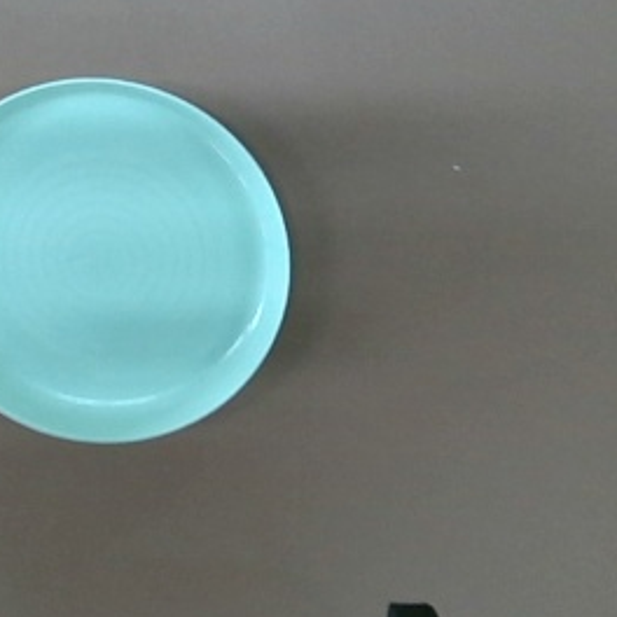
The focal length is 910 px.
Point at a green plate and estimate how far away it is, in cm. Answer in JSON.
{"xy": [101, 244], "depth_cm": 45.1}
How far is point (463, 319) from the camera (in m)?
0.460
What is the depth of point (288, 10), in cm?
41.4
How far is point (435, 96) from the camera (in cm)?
42.4
